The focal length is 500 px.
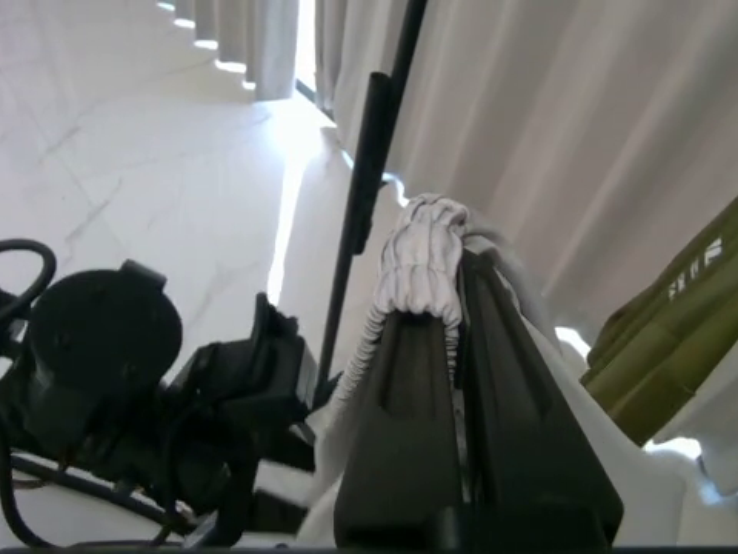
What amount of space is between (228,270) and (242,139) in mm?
612

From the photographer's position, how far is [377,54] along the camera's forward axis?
4.892ft

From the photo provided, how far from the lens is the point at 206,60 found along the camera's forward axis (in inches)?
81.17

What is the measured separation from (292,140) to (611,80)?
1.093 meters

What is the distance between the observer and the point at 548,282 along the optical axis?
1339 millimetres

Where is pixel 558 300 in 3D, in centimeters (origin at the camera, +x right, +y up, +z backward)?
(51.6, -6.4, -132.2)

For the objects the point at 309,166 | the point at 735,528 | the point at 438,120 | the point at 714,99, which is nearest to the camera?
the point at 714,99

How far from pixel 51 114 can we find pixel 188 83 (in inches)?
18.93

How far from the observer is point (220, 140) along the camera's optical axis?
5.649ft

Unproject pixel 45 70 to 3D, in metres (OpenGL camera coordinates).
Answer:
(-1.133, 0.726, -1.808)

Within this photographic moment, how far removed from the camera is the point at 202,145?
1.685 meters

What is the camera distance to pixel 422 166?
1.579m

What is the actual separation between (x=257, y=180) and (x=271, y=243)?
0.943ft

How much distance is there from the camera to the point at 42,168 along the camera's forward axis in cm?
147.2

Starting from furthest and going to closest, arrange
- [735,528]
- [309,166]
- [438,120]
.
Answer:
1. [309,166]
2. [438,120]
3. [735,528]

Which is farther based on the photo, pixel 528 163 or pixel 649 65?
pixel 528 163

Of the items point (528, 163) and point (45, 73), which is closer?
point (528, 163)

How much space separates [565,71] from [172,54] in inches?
63.06

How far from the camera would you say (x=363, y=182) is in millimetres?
707

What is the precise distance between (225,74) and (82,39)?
1.815ft

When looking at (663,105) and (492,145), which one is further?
(492,145)

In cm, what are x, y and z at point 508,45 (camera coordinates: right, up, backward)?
(33.5, 55.7, -117.2)

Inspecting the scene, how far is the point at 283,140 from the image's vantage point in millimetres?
1778
